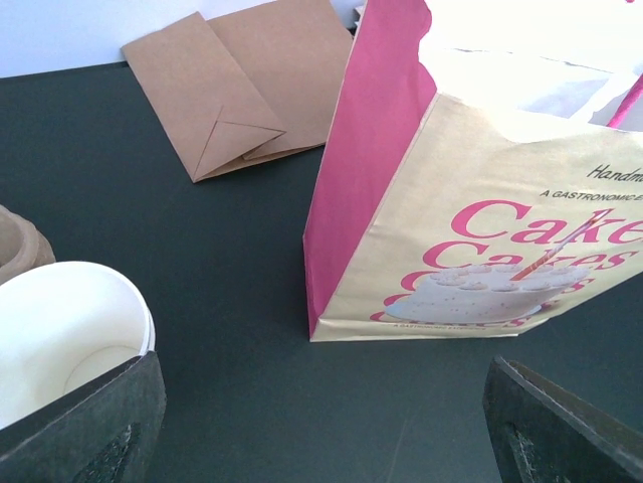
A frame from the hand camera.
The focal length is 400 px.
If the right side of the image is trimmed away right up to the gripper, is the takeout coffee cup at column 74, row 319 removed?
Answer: No.
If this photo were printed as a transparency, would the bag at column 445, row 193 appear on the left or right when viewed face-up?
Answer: Right.
